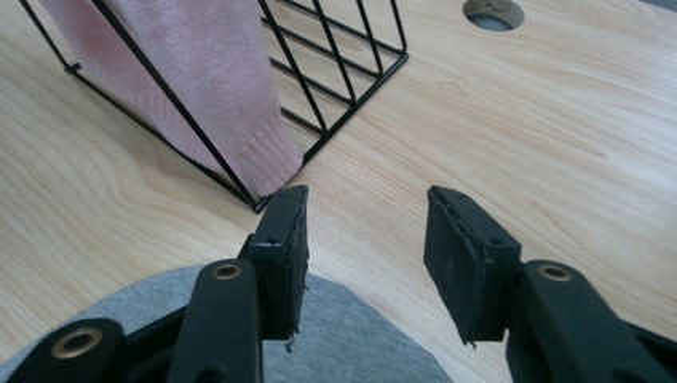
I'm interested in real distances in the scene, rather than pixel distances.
Kindly provide the distance between pixel x=350, y=21 and pixel x=45, y=193. Reply in plain English. Answer: The distance of pixel x=350, y=21 from pixel x=45, y=193 is about 239 millimetres.
what is distance of pixel x=176, y=34 to the camera
Reply in plain English. Answer: Seen from the camera, pixel x=176, y=34 lies at a depth of 125 millimetres.
How much distance separates the camera from pixel x=548, y=31? Reply in plain English. Answer: In this image, the depth of pixel x=548, y=31 is roughly 271 millimetres.
Let me know whether pixel x=350, y=21 is farther from the camera than 200 millimetres. (Y/N) Answer: Y
